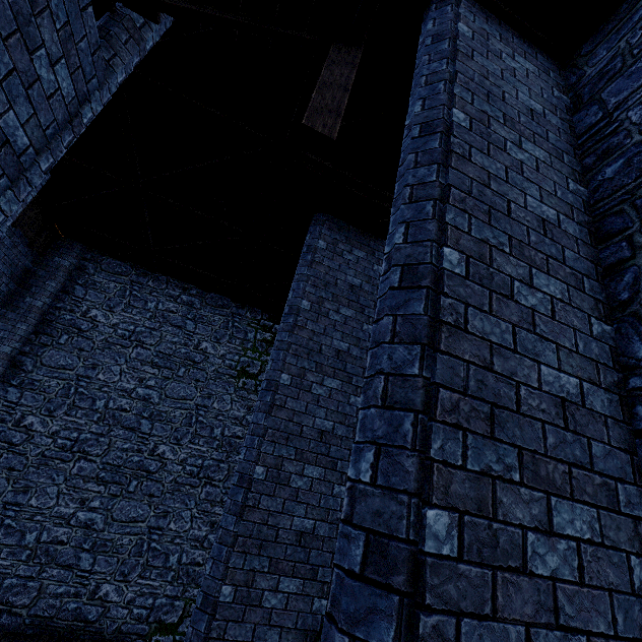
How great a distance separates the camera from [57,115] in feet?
10.1

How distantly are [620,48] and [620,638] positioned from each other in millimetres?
4977

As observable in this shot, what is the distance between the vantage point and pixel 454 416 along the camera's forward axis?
1667 mm

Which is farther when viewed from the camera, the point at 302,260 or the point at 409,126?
the point at 302,260

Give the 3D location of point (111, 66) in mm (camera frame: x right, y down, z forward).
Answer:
(-2323, -2817, 3620)

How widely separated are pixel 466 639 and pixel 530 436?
1.00m

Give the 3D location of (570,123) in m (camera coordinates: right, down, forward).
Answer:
(2.72, -2.15, 3.54)

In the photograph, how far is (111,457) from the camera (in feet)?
30.7

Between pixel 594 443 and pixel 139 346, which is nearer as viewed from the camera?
pixel 594 443

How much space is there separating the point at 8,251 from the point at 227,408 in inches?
293

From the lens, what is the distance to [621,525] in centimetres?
182

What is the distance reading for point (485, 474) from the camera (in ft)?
5.29

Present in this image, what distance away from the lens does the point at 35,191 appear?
25.4ft

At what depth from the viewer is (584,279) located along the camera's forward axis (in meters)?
2.56

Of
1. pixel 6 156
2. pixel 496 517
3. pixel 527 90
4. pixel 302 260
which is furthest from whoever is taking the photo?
pixel 302 260

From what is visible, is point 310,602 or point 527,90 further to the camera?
point 310,602

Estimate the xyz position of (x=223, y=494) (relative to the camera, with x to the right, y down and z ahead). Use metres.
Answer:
(-3.00, 5.36, 10.05)

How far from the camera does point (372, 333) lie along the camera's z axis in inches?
81.8

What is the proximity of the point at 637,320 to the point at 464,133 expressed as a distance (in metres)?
1.92

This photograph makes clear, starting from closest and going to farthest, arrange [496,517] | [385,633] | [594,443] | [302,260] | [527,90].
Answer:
[385,633]
[496,517]
[594,443]
[527,90]
[302,260]

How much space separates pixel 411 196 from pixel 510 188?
0.91 m

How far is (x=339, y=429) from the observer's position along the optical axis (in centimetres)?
567

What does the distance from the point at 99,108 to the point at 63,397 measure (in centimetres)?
896
